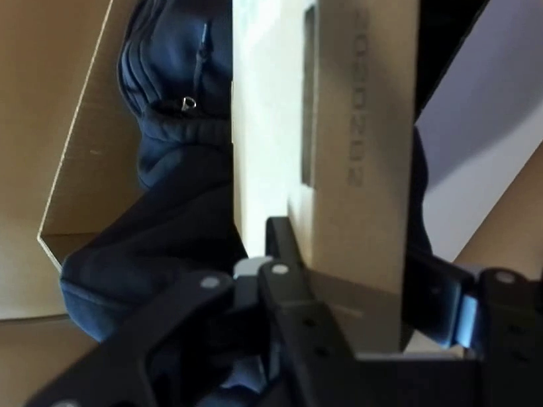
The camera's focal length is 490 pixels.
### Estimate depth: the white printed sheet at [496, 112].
About 33.6 cm

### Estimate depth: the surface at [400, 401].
About 8.8 cm

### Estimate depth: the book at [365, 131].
About 12.5 cm

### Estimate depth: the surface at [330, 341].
About 9.4 cm

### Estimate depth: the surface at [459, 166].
About 34.8 cm

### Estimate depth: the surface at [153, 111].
About 44.3 cm

